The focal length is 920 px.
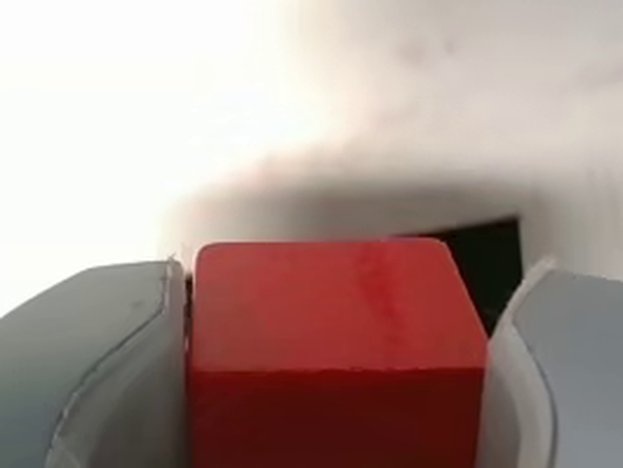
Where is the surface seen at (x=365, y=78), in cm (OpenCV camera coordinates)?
(1.0, -3.1, 19.6)

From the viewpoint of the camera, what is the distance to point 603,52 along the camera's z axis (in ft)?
0.637

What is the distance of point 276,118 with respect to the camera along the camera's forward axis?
0.653 ft

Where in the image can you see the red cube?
(337, 412)

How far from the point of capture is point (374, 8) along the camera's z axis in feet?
0.624

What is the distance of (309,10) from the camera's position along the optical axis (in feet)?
0.624

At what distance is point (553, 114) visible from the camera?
0.653ft

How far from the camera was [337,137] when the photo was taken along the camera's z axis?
0.201 metres

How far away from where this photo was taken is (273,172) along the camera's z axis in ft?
0.669

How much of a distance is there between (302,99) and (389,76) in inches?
0.71

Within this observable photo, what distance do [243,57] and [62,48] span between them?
0.038m

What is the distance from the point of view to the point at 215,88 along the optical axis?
0.196 meters

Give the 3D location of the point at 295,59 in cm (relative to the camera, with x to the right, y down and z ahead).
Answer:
(-0.4, -3.5, 19.4)

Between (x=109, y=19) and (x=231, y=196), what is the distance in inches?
1.78

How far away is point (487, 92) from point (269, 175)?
4.8 cm
